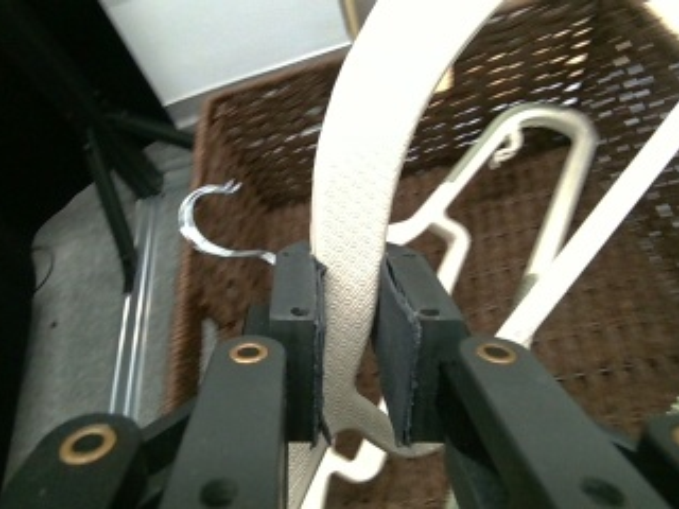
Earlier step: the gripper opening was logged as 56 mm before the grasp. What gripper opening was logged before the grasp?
56 mm

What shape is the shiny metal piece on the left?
It is a curved, open hook.

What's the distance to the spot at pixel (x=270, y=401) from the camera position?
About 6.1 centimeters

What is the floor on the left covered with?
Grey carpet

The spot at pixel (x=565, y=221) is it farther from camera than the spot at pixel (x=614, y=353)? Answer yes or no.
Yes

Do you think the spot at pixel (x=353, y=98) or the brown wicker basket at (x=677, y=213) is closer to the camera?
The spot at pixel (x=353, y=98)

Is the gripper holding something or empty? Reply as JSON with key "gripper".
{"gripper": "holding something"}

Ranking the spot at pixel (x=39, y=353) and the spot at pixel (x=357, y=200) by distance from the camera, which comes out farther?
The spot at pixel (x=39, y=353)

